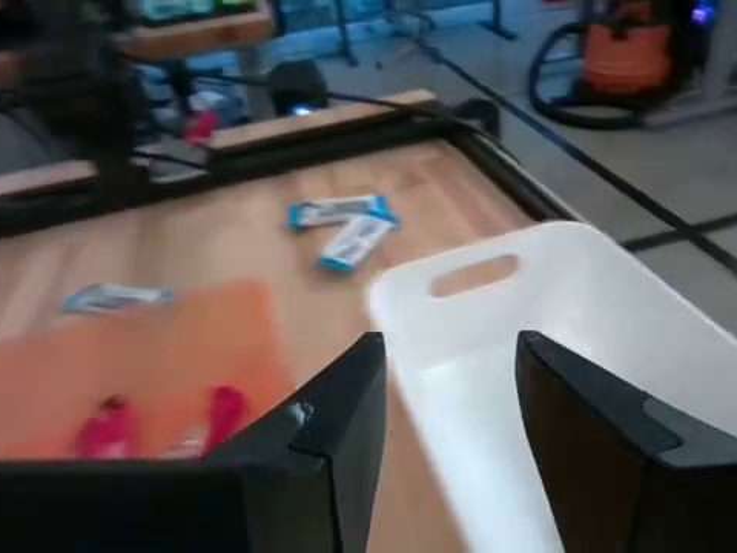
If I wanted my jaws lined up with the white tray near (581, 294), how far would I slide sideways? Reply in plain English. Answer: Measured sideways from the fingers, the position of the white tray near (581, 294) is 0.089 meters to the right.
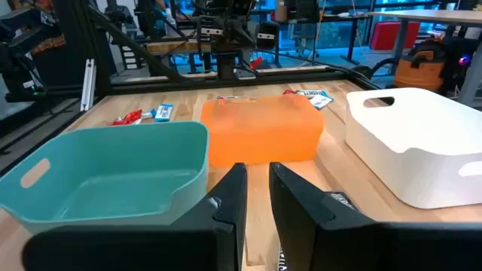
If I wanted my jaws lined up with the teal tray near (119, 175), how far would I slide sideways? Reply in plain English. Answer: Measured sideways from the fingers, the position of the teal tray near (119, 175) is 0.187 meters to the left.
